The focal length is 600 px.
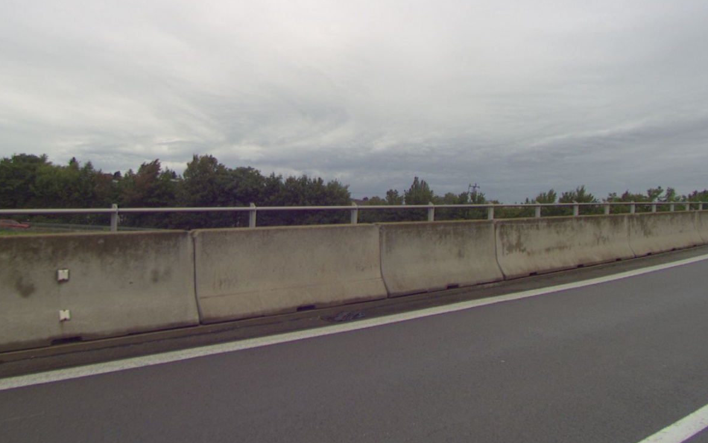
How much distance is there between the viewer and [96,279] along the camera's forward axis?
585 cm

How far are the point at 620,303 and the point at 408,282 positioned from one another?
284 cm

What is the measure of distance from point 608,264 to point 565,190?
69733 mm

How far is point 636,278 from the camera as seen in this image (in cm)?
1178

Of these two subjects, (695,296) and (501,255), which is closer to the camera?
(695,296)

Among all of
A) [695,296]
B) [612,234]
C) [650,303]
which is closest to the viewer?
[650,303]

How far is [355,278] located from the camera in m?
8.29

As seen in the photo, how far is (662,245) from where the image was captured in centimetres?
1657

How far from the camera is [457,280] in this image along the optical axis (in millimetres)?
9751

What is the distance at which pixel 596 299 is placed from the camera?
9.32m

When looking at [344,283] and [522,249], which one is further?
[522,249]

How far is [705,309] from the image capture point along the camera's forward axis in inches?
335

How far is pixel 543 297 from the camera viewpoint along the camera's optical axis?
939 cm

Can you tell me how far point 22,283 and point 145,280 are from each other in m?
1.24

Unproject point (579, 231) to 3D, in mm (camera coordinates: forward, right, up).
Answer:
(13241, 4606, -175)

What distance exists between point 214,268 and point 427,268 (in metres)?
3.75

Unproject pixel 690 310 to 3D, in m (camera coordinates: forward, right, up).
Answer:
(8.57, 4.33, -1.09)

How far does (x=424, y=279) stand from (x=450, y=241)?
94 cm

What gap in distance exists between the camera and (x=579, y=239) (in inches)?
522

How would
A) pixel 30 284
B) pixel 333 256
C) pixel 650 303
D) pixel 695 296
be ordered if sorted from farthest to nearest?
pixel 695 296
pixel 650 303
pixel 333 256
pixel 30 284

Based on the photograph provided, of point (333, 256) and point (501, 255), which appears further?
point (501, 255)

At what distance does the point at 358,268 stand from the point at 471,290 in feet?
7.80

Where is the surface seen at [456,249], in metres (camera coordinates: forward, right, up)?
(10.00, 1.61, -0.42)
